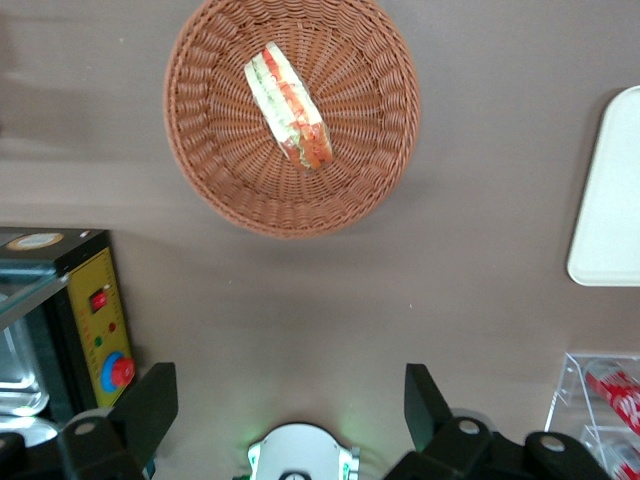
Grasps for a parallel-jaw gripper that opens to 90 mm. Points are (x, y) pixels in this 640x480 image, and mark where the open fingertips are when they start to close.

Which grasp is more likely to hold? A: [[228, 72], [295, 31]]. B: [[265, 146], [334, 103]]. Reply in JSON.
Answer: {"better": "B", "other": "slips"}

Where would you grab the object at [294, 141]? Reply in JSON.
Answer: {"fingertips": [[261, 129], [318, 87]]}

